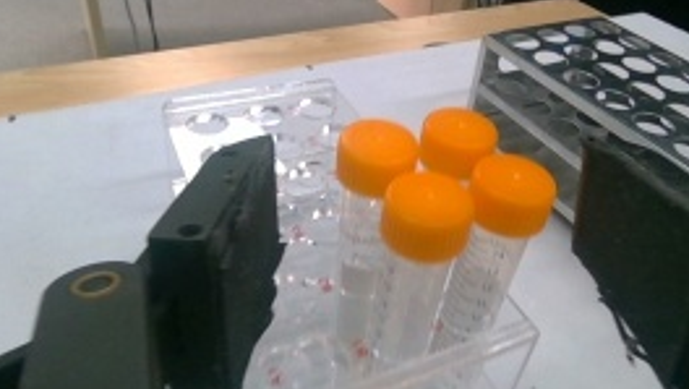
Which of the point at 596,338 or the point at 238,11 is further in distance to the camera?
the point at 238,11

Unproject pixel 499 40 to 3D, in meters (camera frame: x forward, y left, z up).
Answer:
(0.318, -0.090, 0.089)

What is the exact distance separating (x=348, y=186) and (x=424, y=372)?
5.4 centimetres

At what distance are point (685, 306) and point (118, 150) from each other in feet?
1.03

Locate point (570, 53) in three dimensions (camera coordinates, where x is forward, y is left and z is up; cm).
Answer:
(31.2, -12.8, 8.0)

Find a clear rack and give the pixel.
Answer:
(340, 377)

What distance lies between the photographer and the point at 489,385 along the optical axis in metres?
0.18

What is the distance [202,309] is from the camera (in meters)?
0.07

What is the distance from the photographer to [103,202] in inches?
11.63

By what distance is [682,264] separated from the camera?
74 millimetres

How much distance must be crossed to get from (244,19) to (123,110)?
1834 mm

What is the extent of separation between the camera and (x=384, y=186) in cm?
14.0

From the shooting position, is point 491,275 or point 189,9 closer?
point 491,275

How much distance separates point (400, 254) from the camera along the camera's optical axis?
12.9 centimetres

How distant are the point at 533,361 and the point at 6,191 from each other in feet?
0.88

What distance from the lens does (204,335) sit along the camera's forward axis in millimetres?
76

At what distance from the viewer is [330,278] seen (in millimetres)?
176

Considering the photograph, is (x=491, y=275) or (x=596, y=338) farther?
(x=596, y=338)
